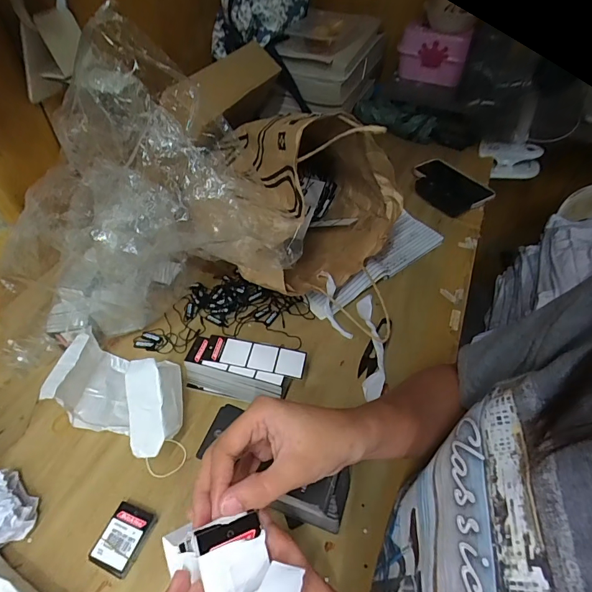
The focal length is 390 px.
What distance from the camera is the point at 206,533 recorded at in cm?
22.0

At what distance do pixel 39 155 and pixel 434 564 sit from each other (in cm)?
63.4

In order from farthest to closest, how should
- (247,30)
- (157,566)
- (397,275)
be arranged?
(247,30), (397,275), (157,566)

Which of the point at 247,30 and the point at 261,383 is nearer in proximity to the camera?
the point at 261,383

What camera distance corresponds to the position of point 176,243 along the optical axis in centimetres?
33.4

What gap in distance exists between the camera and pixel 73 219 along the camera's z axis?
34.7 cm

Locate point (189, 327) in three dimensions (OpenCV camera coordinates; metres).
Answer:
(-0.148, 0.044, 0.544)

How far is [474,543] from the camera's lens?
0.721ft

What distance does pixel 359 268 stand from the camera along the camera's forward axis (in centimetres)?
55.6

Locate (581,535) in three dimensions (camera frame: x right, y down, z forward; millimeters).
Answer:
(131, 110, 179)

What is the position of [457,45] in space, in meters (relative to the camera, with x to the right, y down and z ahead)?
(0.367, -0.569, 0.885)

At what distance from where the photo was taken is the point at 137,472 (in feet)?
1.37

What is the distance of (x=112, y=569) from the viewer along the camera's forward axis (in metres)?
0.35

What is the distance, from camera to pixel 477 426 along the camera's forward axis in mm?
255

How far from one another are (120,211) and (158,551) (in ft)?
1.03

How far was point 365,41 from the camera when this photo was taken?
84.7cm

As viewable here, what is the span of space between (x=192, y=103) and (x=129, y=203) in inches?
6.92

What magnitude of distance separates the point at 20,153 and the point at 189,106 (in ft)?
0.83

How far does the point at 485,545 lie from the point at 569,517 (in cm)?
4.9

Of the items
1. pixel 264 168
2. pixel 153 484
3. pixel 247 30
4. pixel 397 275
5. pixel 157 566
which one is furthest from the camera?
pixel 247 30

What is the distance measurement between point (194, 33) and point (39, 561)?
90.3 cm

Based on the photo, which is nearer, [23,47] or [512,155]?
[23,47]

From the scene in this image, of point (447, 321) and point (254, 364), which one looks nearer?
point (254, 364)
